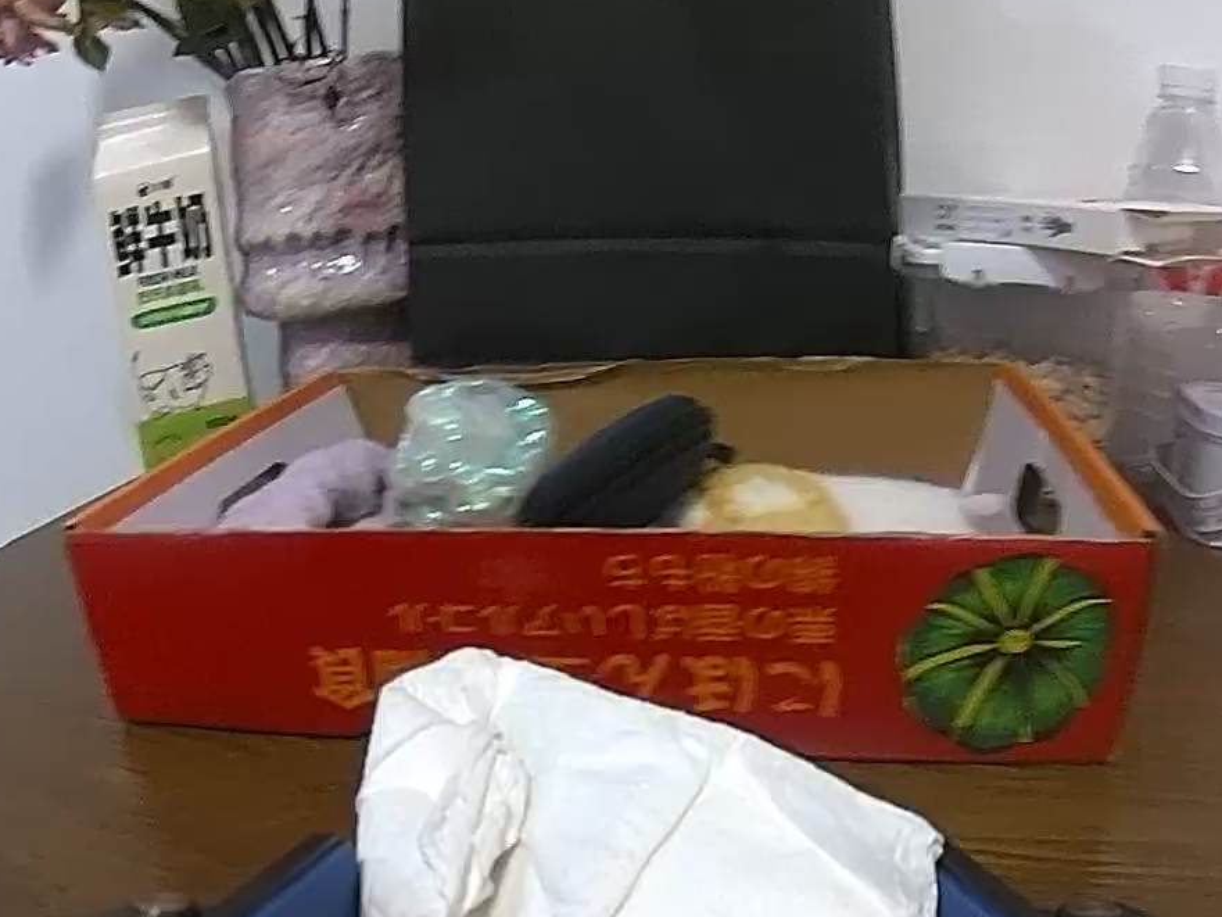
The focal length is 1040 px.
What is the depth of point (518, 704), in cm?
15.4
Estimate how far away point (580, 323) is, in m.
0.503
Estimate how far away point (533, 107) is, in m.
0.467
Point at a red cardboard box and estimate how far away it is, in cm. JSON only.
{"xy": [831, 644], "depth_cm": 26.9}
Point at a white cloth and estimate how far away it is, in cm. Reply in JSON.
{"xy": [623, 913], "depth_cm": 12.3}
